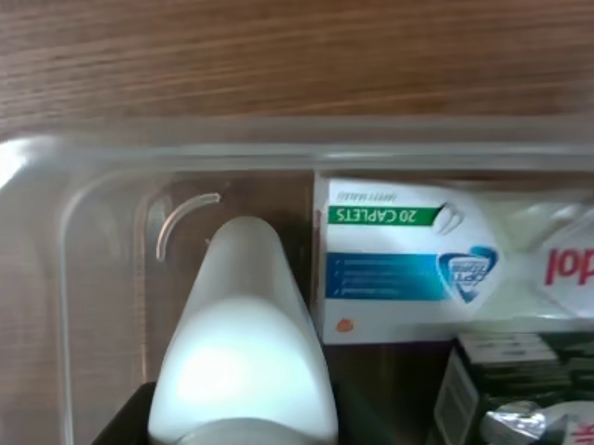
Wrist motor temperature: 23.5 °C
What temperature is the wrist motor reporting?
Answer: The wrist motor is reporting 23.5 °C.
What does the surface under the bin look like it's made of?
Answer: Brown wood
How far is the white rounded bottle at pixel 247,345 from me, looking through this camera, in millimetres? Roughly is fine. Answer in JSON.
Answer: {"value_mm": 79}
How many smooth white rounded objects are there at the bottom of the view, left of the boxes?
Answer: There is one smooth white rounded object there.
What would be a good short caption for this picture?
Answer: Gripper and medicine packs in a clear bin
